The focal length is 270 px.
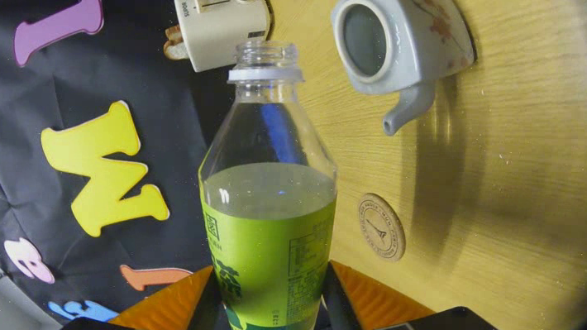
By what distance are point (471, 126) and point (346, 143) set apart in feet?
0.58

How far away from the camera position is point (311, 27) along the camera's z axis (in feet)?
0.94

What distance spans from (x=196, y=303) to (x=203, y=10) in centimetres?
43.9

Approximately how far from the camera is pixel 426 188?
209 mm

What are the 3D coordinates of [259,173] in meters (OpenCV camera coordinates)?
(-0.012, 0.003, 0.095)

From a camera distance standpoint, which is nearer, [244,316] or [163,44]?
[244,316]

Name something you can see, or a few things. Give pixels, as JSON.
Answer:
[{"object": "open teapot", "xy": [399, 40]}, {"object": "water bottle", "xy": [269, 218]}]

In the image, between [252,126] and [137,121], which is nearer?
[252,126]

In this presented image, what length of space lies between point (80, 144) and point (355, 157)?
2.182 feet

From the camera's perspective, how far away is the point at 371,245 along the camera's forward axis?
1.089 ft

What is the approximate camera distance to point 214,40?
0.37 m

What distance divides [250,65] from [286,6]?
1.036 feet

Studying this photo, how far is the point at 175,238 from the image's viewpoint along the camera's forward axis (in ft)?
2.13

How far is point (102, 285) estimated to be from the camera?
62.7 cm

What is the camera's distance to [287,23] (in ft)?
1.14

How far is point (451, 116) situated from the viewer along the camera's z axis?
159 millimetres

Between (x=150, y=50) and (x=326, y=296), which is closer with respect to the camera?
(x=326, y=296)

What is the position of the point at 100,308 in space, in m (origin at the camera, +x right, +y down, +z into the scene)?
(-0.678, 0.606, 0.629)
